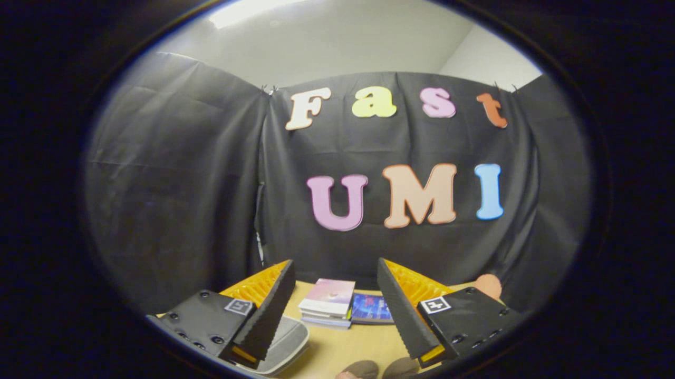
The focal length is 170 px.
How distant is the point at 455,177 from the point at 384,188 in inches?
14.51

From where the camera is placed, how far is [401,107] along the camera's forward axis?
0.79 metres

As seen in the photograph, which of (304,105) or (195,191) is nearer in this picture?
(195,191)

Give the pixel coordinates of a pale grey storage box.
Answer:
(288, 339)

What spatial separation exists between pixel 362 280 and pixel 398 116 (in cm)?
103.5

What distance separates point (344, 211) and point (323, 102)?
2.487ft

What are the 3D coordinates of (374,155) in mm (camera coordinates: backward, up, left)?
(-827, 238, -161)

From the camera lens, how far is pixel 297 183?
94.7 cm

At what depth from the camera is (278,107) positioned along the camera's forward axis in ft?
3.24

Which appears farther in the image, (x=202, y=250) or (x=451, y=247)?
(x=451, y=247)

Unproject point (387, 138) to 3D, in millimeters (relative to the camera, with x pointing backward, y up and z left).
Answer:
(-813, 342, -232)

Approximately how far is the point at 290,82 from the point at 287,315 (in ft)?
5.42

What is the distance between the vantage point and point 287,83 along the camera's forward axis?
1048 millimetres

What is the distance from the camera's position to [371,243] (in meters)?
0.81

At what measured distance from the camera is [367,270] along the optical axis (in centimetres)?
82.7

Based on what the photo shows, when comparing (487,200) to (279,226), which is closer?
(487,200)

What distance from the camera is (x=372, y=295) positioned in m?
0.54

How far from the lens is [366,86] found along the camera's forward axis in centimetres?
85.1
